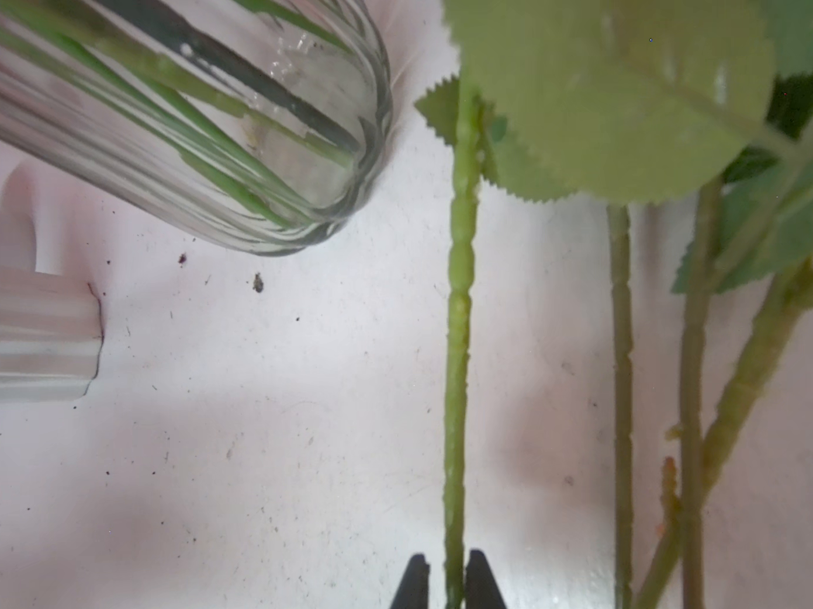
- Which way does the leafy green stem located at x=622, y=439 travel if it's shoved inward, toward the photo's middle, left or right?
A: left B: right
- A: left
- Which way, left or right in the camera's view, would the vase located at x=213, y=108 move if kicked on the side turned toward the leafy green stem located at x=622, y=439?
A: right B: left
- B: left
- If this photo were rotated a quarter turn clockwise, which part would the vase located at x=213, y=108 end up in, bottom or top?
A: bottom B: top
- B: top
